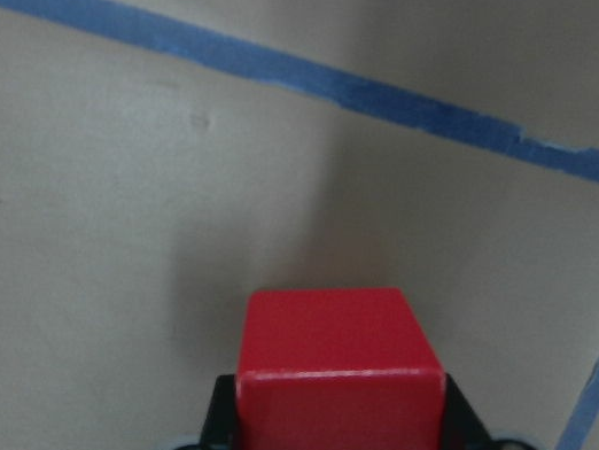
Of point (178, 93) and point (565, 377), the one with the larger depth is point (565, 377).
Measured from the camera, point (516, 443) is 11.4 centimeters away.
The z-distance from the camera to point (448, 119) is 15.9 centimeters.
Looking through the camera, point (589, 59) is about 15.7 centimeters away.
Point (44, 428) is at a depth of 17.7 centimeters.
